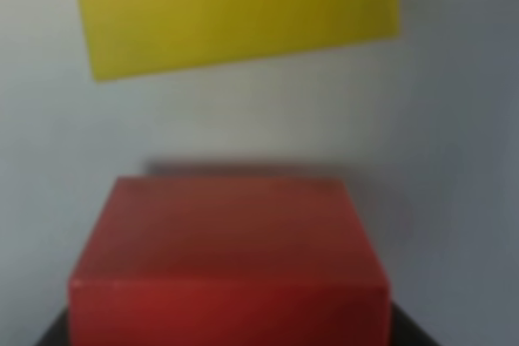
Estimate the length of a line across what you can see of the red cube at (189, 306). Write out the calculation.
Actual span ~ 4.6 cm
Edge pixels: (69, 306), (389, 306)
Apparent span = 389 - 69 = 320 px
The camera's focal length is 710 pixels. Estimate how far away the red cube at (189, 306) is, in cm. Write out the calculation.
Depth = focal length * actual span / apparent span = 710 * 4.6 / 320 = 10.2 cm
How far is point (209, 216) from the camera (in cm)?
11.9
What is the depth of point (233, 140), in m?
0.135
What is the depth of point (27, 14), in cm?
12.9
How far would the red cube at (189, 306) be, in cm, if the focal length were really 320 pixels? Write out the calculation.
Depth = focal length * actual span / apparent span = 320 * 4.6 / 320 = 4.6 cm
